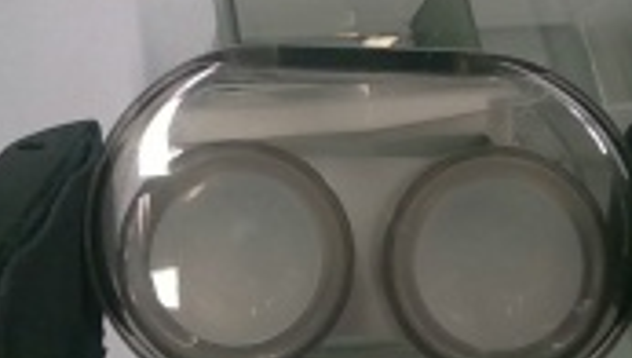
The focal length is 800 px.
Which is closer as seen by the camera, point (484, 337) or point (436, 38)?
point (484, 337)

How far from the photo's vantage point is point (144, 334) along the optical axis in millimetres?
76

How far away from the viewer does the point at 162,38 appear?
9.14 inches

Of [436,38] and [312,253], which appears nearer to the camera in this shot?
[312,253]

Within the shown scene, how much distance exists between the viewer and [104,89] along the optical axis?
0.733 ft

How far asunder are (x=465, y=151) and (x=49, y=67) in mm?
172

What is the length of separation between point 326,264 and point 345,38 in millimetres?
176

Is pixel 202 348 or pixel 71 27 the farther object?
pixel 71 27

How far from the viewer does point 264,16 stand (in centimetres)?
21.9

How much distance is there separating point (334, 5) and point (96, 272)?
0.513 ft

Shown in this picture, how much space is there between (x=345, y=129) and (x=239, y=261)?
1.8 centimetres

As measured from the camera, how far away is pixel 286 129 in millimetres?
82

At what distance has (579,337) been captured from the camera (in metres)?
0.082

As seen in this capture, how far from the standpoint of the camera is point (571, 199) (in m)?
0.080

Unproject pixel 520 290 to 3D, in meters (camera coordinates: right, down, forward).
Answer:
(0.020, 0.011, 0.078)

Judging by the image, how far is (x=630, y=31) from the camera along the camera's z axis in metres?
0.246

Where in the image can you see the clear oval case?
(367,231)

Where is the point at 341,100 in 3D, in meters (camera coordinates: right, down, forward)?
(0.003, -0.008, 0.083)
